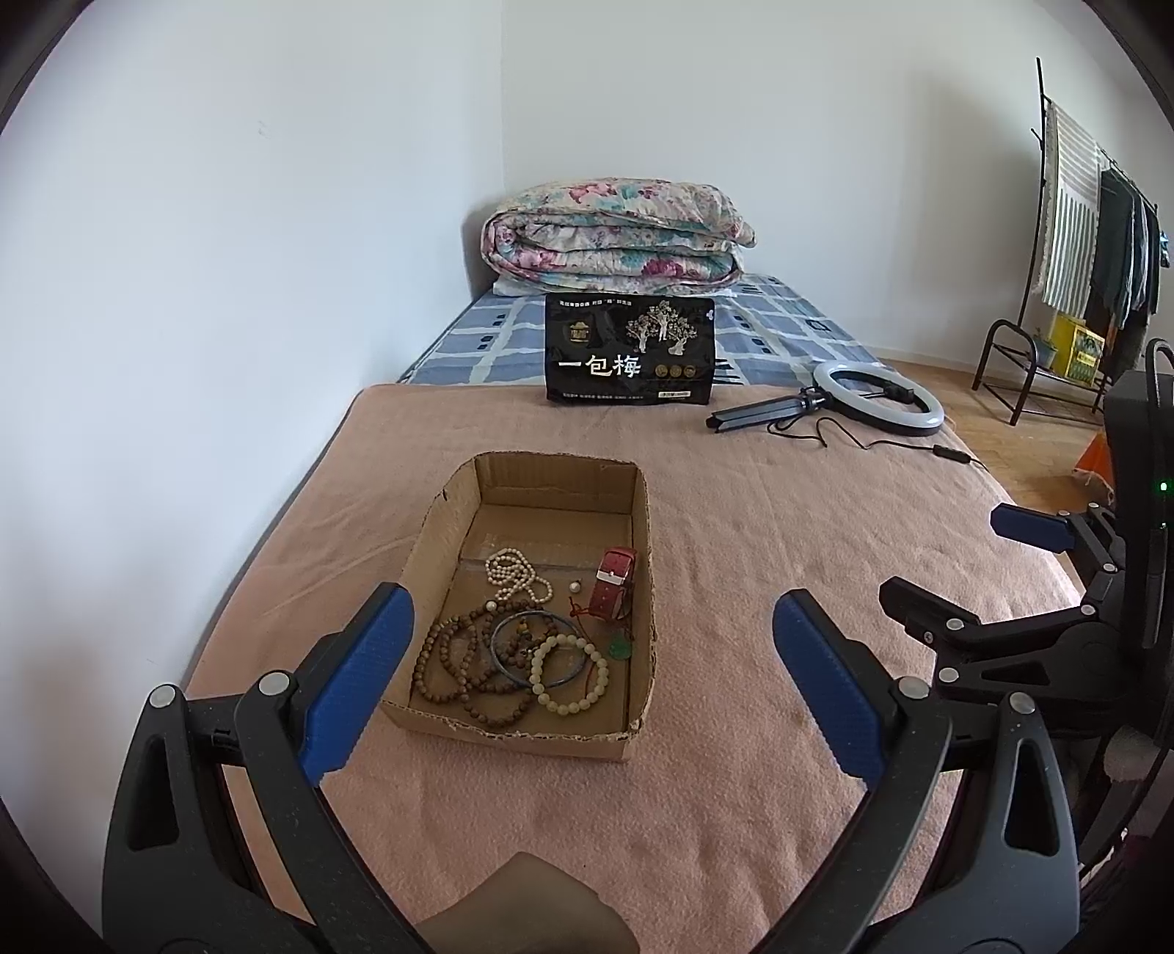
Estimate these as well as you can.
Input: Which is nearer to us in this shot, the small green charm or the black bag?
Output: small green charm
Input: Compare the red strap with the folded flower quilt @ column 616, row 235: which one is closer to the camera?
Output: red strap
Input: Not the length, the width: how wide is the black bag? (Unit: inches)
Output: 5.9
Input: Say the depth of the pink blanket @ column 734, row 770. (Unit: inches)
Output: 9.3
